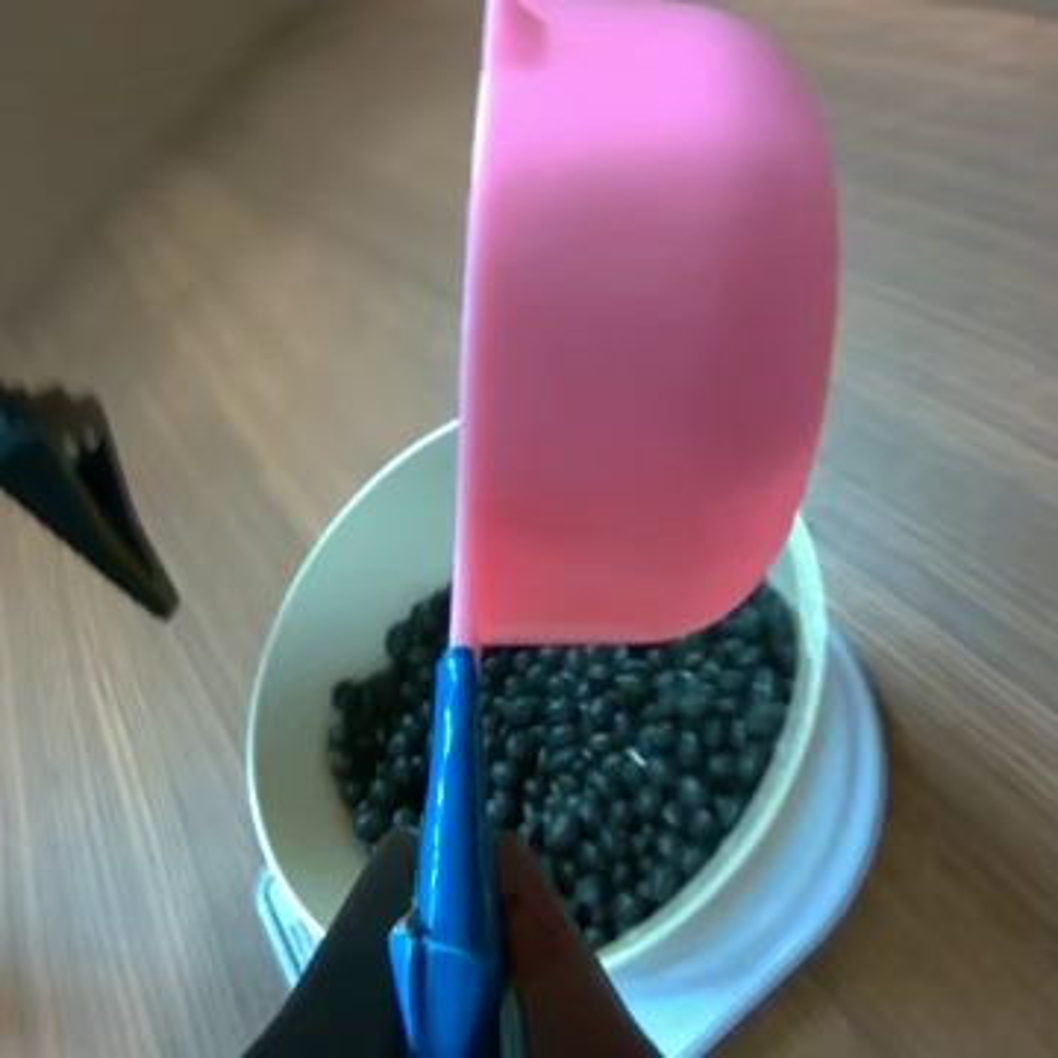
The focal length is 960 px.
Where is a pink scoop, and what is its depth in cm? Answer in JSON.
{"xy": [650, 277], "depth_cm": 9.0}
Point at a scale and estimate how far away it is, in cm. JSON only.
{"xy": [759, 927], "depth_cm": 24.9}
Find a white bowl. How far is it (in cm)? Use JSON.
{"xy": [374, 568], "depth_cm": 31.6}
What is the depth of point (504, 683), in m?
0.310
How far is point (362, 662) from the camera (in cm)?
31.7
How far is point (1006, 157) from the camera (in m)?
0.365
